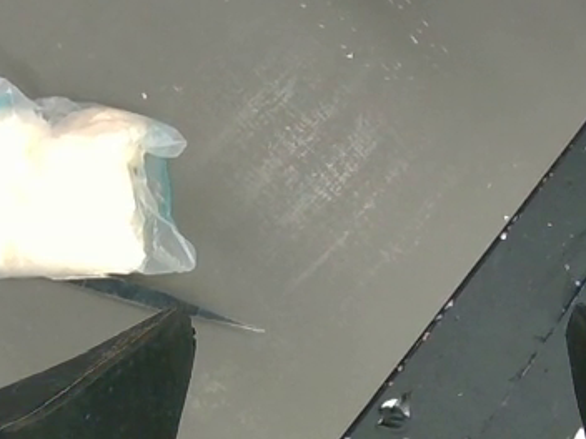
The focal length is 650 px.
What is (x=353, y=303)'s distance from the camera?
0.347 meters

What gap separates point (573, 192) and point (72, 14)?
0.968ft

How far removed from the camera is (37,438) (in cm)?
8.7

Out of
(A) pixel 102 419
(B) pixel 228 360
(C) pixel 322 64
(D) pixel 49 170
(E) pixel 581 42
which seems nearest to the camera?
(A) pixel 102 419

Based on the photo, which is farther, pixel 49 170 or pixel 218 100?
pixel 218 100

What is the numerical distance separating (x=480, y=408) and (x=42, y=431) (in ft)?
1.020

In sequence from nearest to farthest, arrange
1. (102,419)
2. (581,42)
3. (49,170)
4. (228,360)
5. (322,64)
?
(102,419), (49,170), (228,360), (322,64), (581,42)

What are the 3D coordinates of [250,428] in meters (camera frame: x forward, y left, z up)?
(0.328, 0.021, -0.105)

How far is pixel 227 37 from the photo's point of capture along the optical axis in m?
0.345

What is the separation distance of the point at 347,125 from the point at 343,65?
0.109 ft

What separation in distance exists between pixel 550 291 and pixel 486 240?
52 mm

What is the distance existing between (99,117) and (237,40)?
8.4 centimetres

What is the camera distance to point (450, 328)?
358 mm

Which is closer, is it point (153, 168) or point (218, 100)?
point (153, 168)

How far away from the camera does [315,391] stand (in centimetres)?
33.8

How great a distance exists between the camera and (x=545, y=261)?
376mm

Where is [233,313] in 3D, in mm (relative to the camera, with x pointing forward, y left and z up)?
(332, 29, -47)

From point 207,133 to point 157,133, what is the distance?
3.5 cm

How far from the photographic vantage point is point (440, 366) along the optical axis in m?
0.354

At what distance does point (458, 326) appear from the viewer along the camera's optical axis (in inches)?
14.13

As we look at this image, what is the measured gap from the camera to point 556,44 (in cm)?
39.5

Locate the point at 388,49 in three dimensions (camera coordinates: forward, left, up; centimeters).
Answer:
(36.6, -5.4, 9.6)
